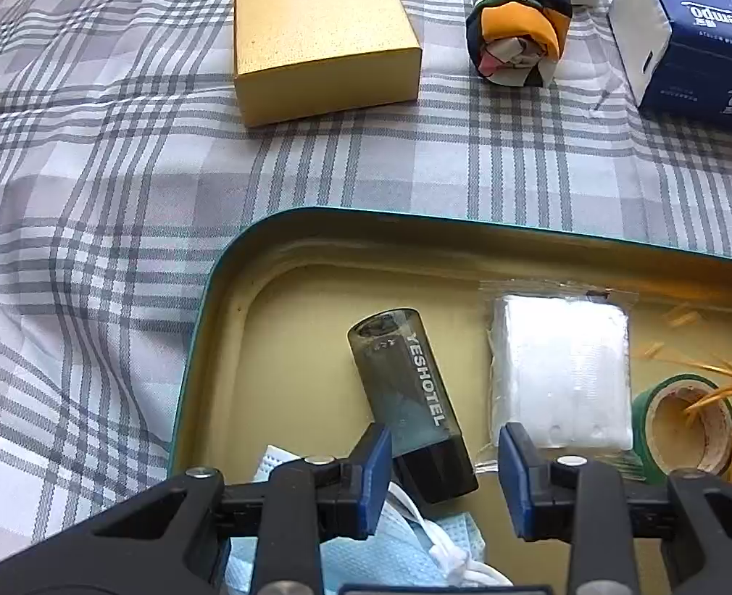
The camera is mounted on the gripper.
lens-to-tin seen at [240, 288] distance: 8.5in.
